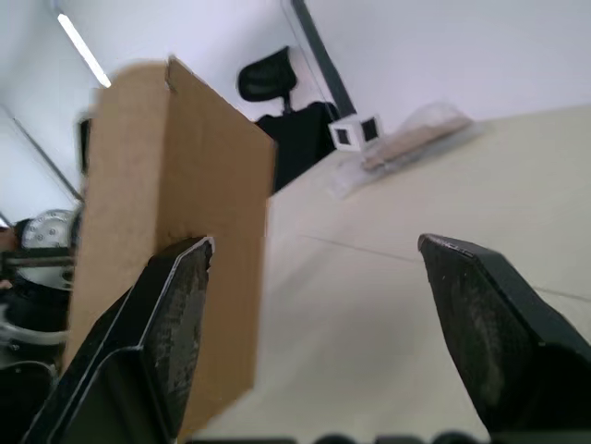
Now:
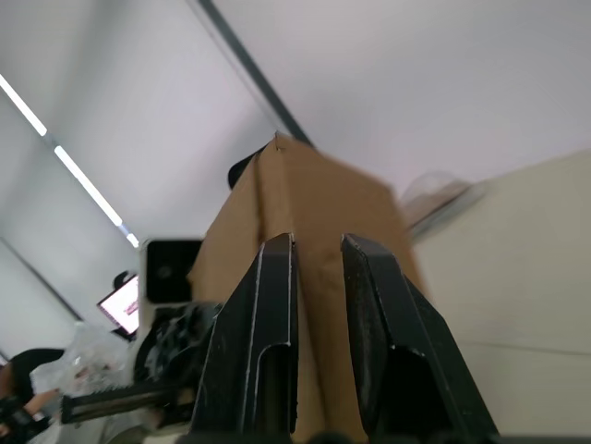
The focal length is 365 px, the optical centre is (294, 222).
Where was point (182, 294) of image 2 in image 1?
hidden
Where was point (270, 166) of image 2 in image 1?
moved
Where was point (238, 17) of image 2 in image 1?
out of view
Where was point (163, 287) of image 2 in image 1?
hidden
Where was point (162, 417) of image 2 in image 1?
moved
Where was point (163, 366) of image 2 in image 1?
moved
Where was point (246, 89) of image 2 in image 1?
out of view
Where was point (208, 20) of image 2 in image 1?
out of view
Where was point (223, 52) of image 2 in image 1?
out of view
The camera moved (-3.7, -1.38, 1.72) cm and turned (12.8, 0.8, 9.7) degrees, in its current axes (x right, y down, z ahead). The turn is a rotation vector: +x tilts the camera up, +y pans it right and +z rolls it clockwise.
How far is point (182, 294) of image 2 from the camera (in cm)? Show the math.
Same point in image 1: hidden, so can't triangulate
Estimated depth ≈ 22.5 cm
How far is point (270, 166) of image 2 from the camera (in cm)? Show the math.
Same point in image 1: it moved, so can't triangulate
Estimated depth ≈ 12.3 cm
